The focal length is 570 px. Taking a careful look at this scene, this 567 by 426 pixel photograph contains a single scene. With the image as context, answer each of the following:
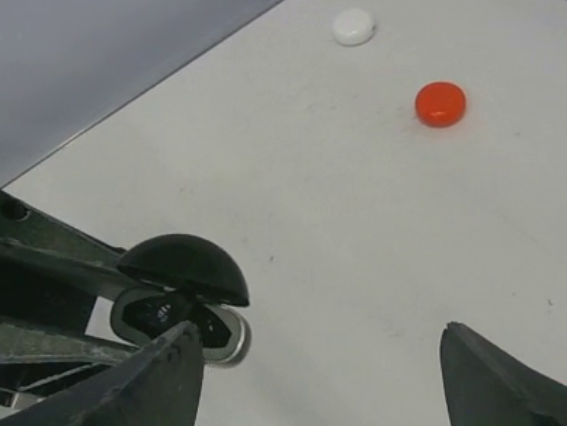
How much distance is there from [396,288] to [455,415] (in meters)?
0.337

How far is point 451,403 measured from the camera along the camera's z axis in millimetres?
132

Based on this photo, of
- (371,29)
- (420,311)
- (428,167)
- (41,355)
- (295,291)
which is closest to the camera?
(41,355)

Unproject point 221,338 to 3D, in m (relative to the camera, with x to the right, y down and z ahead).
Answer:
(-0.020, 0.042, 0.187)

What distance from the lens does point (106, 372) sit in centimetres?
10.7

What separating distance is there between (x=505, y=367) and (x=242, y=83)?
1.913 ft

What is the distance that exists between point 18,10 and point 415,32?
0.427m

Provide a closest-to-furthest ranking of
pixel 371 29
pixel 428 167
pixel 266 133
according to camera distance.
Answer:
pixel 428 167
pixel 266 133
pixel 371 29

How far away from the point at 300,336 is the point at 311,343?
0.040ft

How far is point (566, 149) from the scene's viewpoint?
49.9 cm

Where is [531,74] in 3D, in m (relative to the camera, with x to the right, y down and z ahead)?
(0.247, -0.138, 0.559)

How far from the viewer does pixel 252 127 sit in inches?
23.97

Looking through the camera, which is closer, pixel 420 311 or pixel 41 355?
pixel 41 355

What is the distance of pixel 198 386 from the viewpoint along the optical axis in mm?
143

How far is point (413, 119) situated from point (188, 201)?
0.777ft

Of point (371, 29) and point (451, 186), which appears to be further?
point (371, 29)

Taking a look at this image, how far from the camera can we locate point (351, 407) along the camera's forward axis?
0.414 meters

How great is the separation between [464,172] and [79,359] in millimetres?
402

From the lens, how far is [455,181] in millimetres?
509

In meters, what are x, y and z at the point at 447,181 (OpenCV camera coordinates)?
(0.149, -0.029, 0.511)

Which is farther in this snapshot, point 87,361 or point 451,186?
point 451,186

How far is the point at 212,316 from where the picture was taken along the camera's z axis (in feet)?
0.617

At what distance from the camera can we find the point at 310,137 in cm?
58.1
